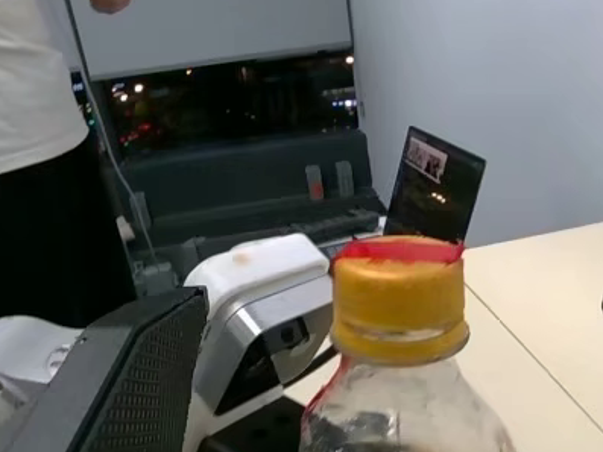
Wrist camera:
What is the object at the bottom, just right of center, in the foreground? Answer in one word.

Bottle

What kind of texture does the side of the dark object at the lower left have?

A fine mesh or grille pattern

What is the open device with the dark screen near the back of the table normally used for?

It's a laptop, normally used for computing tasks such as writing, browsing or running programs.

Tell me how far into the scene point [498, 302] sits, measured from the camera. Measure in cm. Roughly is fine. Return JSON.

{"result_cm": 59}

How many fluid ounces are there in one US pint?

There are 16 US fluid ounces in one US pint.

How much distance separates the camera from the yellow cap at [395, 301] (cm)? Roughly is fine. Return JSON.

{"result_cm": 10}

